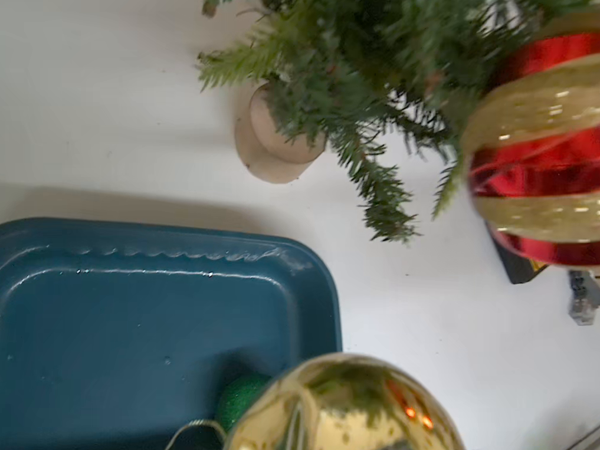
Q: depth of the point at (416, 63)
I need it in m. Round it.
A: Roughly 0.16 m.
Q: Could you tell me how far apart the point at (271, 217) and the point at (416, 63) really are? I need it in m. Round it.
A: It's about 0.25 m.
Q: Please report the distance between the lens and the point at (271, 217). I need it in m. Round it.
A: Looks like 0.39 m.
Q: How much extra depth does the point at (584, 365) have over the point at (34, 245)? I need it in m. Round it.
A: 0.25 m behind.
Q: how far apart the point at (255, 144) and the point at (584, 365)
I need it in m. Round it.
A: The distance is about 0.55 m.
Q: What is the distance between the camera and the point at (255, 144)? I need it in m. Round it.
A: Roughly 0.36 m from the viewpoint.
